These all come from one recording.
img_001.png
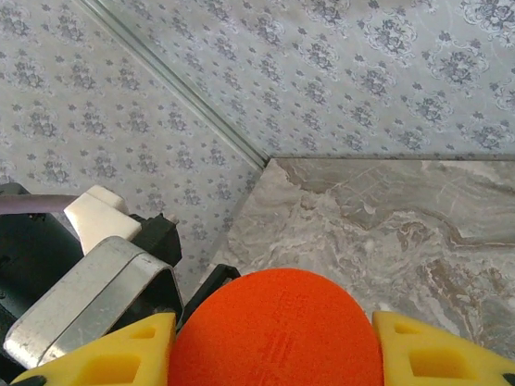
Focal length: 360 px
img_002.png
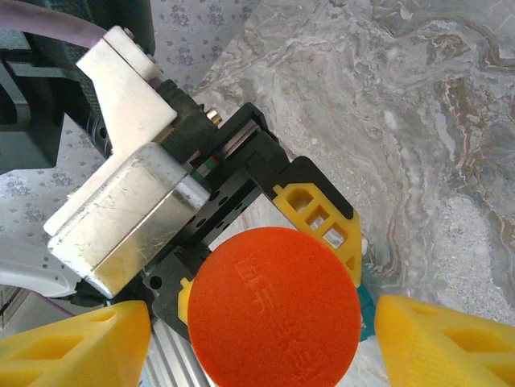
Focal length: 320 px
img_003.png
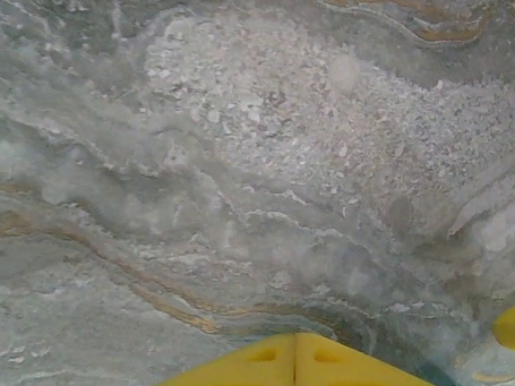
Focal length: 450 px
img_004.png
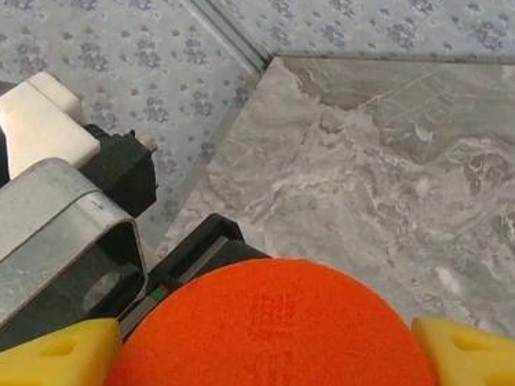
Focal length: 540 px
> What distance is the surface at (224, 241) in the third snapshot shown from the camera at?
143 millimeters.
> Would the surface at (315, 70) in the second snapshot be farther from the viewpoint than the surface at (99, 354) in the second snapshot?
Yes.
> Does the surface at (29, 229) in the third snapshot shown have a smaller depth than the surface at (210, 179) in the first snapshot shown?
Yes.
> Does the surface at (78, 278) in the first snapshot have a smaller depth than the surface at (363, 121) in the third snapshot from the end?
Yes.
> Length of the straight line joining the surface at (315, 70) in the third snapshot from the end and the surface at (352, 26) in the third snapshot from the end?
93 millimeters.
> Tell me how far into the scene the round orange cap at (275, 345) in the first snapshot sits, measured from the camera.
79 millimeters.
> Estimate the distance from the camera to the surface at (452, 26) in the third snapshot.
161 millimeters.
